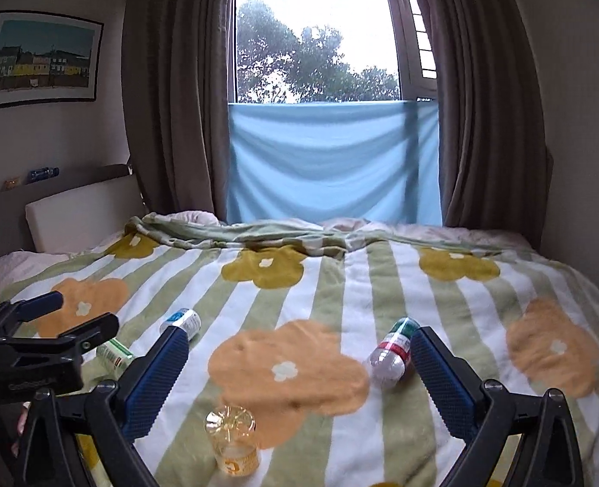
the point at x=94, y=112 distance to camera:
0.95 meters.
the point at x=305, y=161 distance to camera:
1.27 meters.
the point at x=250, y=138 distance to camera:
1.27 meters.
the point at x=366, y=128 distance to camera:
1.17 meters.
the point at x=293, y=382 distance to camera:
0.39 meters.
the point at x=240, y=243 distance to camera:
0.92 meters.
